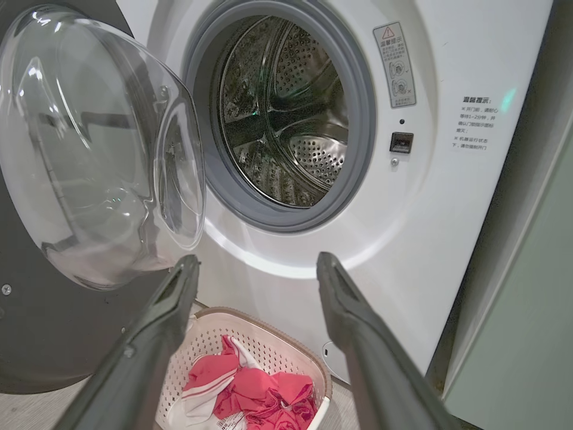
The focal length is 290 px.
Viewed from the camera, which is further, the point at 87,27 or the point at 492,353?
the point at 492,353

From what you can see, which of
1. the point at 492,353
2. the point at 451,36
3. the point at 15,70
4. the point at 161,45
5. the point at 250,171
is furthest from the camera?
the point at 250,171

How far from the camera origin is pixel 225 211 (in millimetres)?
570

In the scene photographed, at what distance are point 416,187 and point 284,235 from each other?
233 mm

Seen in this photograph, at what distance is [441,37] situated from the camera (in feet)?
0.896

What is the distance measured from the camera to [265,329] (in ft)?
1.772

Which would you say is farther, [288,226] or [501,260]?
[288,226]

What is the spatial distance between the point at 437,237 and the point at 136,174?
0.343 m

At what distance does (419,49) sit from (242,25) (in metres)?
0.254

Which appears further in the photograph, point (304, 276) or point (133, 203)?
point (304, 276)

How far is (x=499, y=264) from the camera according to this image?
34.4 cm

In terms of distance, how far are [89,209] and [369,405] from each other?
26.8 cm

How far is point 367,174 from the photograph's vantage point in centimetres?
38.6

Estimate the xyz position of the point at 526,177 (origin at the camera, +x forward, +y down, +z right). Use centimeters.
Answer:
(30.1, -3.6, 23.2)

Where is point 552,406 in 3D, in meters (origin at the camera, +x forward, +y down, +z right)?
(0.379, 0.240, 0.334)

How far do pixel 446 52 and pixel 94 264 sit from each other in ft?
1.254

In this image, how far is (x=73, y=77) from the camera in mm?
225

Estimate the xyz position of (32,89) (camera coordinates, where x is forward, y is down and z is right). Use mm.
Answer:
(194, -95, -191)

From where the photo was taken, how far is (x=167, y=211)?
0.319 metres

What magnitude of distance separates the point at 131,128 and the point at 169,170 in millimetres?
63

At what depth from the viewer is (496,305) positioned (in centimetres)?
36.1

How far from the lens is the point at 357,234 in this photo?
431 millimetres

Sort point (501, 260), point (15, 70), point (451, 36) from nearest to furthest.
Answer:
point (15, 70) < point (451, 36) < point (501, 260)
